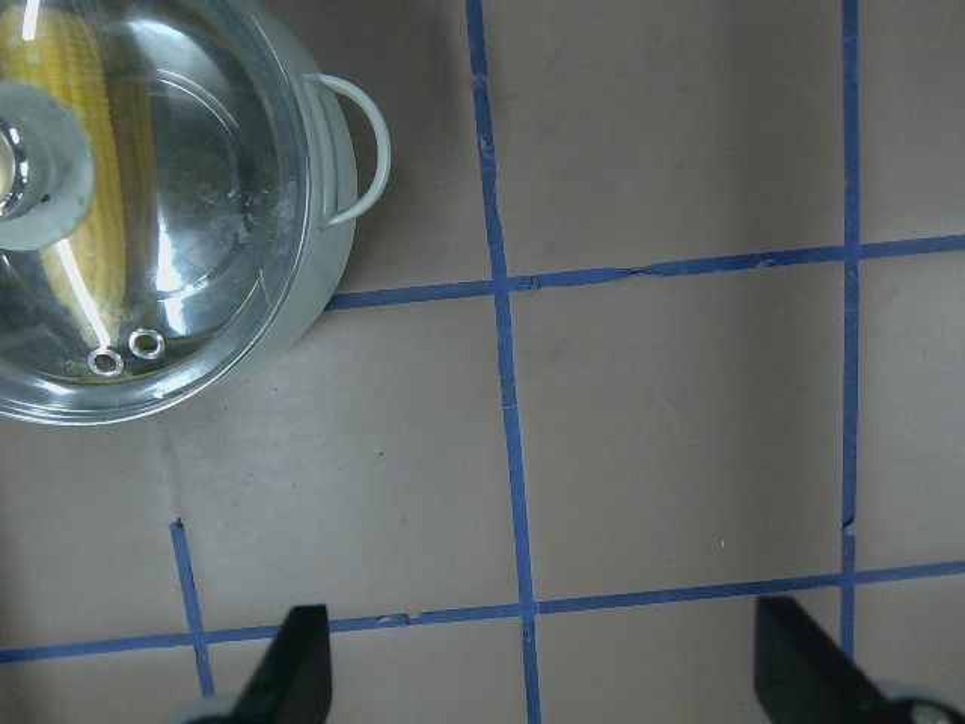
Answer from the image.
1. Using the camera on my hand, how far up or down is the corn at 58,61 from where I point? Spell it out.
up: nineteen centimetres
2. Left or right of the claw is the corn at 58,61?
left
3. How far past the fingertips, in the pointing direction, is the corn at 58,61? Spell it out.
twenty-two centimetres
